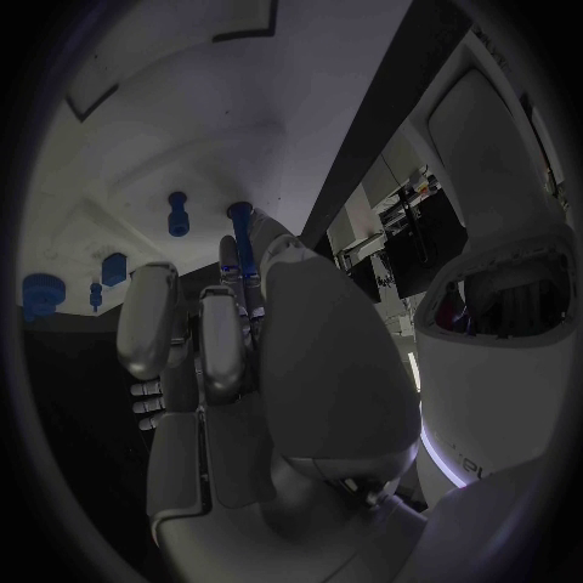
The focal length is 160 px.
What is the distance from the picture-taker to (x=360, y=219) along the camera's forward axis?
4.239 feet

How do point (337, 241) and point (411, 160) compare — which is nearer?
point (411, 160)

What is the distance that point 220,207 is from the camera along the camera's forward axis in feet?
0.379

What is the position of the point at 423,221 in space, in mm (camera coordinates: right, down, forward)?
(774, -315, 712)

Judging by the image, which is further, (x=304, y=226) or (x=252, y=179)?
(x=304, y=226)

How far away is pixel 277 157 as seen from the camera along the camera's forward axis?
0.095 m

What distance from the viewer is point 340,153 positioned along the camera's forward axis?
117 millimetres

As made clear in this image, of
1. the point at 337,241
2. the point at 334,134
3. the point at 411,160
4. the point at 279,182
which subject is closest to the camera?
the point at 334,134

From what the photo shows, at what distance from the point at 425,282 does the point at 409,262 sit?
139 millimetres

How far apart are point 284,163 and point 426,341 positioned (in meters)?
0.188

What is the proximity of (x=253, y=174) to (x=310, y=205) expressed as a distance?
9.8 centimetres

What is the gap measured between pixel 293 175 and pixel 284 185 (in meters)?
0.011

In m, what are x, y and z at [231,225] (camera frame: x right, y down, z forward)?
(-0.052, -0.050, 0.145)

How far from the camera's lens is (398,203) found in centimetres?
82.9

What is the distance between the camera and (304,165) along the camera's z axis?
0.117 meters

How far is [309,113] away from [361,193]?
5.057ft

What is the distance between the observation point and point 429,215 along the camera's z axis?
674 millimetres

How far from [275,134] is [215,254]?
0.142m

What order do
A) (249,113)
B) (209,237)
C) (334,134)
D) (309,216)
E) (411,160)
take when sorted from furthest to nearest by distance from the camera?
(411,160) > (309,216) > (209,237) > (334,134) > (249,113)

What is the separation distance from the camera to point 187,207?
0.324ft

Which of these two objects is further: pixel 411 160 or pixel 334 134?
pixel 411 160

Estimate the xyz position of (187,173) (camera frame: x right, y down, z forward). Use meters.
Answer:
(-0.058, -0.055, 0.076)

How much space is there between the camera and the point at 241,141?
0.246 feet
